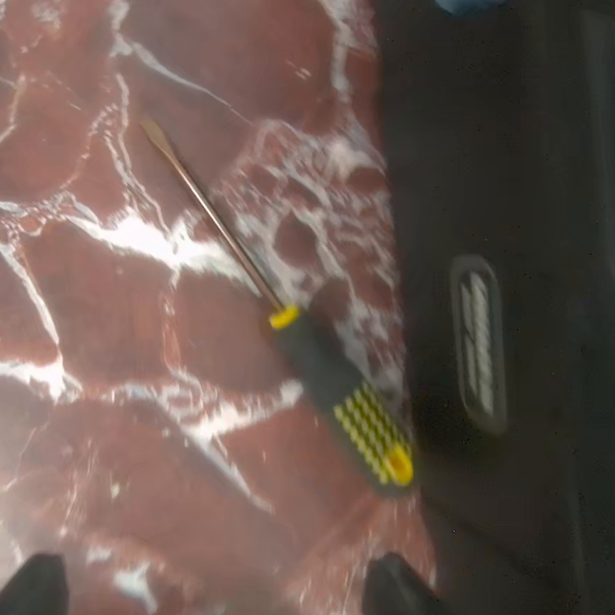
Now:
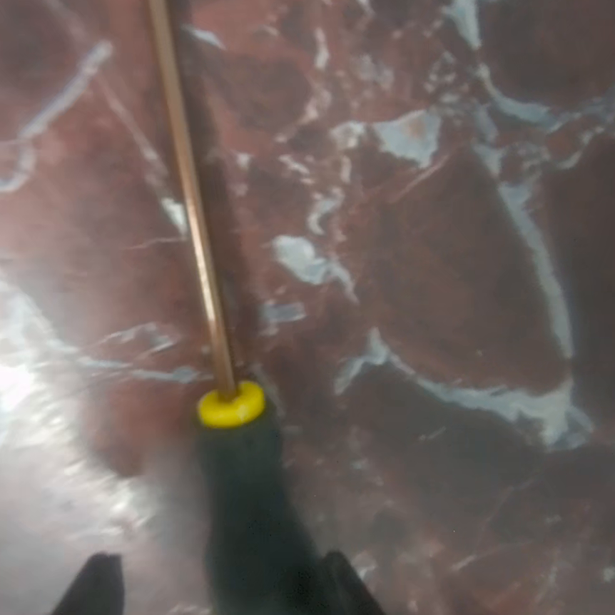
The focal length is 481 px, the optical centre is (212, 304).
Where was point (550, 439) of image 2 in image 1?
[55, 395]
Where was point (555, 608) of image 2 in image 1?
[82, 517]
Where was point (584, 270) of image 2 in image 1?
[57, 291]
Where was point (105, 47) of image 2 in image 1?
out of view
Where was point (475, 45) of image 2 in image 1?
out of view
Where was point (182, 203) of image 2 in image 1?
out of view
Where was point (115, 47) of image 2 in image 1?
out of view
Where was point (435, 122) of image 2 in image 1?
out of view
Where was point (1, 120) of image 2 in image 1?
out of view
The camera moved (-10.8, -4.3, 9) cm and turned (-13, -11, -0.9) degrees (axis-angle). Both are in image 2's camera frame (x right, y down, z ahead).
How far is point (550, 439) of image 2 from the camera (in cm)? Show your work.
In image 1: (55, 395)
Lens distortion: small, but non-square pixels can throw off triangulation
Estimated depth: about 11.8 cm
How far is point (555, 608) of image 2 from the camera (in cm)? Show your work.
In image 1: (82, 517)
Lens distortion: small, but non-square pixels can throw off triangulation
Estimated depth: about 13.2 cm
